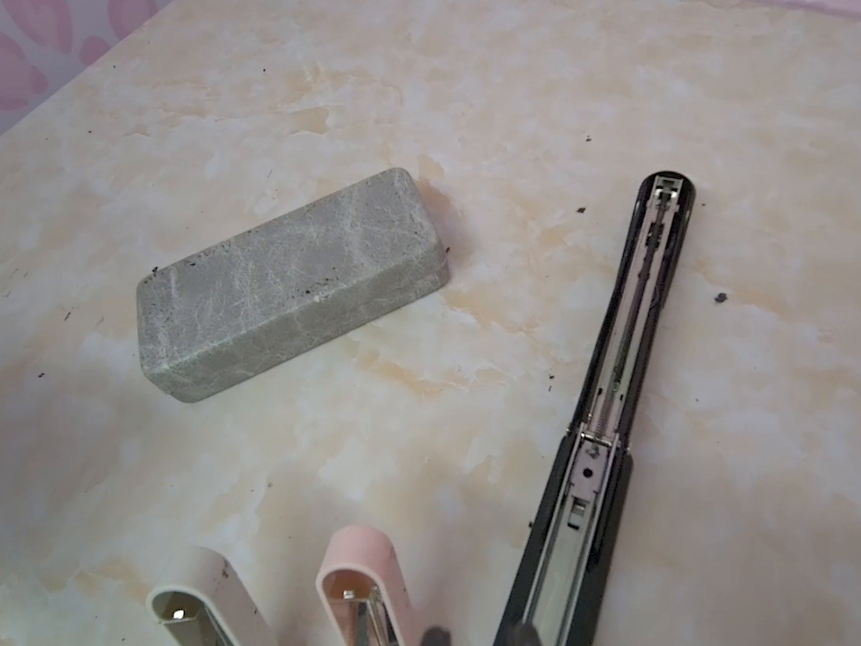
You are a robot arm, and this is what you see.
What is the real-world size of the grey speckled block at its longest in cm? Around 15.7 cm.
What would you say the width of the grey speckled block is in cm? Around 7.1 cm.
